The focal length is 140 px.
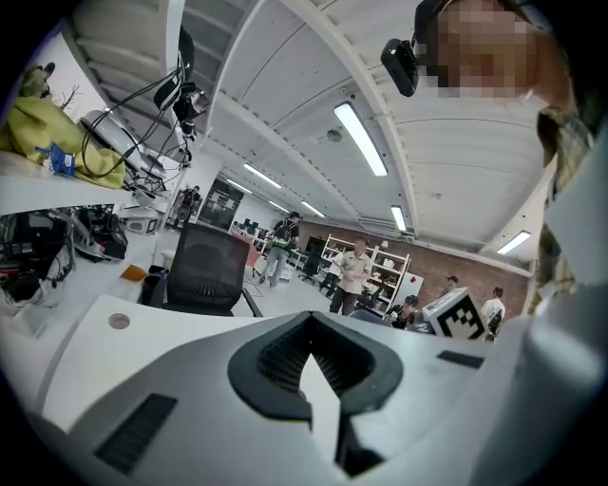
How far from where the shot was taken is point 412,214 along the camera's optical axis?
9.276ft

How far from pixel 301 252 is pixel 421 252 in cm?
406.4

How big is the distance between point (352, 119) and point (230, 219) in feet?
16.019

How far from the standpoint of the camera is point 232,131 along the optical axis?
2.651 metres

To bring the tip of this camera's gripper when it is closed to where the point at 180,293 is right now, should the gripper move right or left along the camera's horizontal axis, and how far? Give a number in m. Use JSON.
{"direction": "left", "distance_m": 0.771}

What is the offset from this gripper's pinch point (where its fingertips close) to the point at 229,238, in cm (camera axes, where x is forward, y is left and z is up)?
(84.7, 55.9, 8.4)

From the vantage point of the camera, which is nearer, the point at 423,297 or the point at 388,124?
the point at 388,124

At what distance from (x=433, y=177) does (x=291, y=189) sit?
422.3 cm

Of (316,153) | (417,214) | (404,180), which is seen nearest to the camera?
(404,180)

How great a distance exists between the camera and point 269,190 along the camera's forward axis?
16.262ft

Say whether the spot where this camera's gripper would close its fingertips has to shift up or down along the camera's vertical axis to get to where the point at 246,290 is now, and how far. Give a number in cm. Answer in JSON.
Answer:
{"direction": "down", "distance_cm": 29.5}

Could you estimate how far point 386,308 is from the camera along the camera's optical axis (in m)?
3.563

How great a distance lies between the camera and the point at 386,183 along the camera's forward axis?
102.09 inches

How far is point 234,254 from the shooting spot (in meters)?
0.963

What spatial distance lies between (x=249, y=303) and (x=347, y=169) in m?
2.959

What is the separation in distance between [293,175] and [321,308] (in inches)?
142.42

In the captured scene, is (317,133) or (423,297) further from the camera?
(423,297)

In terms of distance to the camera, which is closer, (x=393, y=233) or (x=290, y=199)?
(x=393, y=233)

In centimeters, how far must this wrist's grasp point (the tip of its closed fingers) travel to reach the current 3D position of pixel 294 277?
485.1

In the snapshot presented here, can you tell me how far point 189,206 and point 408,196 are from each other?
554.0cm

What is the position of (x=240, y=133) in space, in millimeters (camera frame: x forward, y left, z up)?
(2666, 1510, 2540)

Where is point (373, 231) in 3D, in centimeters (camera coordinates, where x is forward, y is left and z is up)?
(469.1, -234.1, 41.4)

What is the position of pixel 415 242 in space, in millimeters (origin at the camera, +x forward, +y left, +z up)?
(3778, -3349, 16)

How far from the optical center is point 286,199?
5.140m

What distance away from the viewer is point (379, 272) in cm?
412.2

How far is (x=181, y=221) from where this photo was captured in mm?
3558

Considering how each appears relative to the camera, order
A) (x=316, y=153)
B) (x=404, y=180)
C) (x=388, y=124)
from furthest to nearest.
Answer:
(x=316, y=153) → (x=404, y=180) → (x=388, y=124)
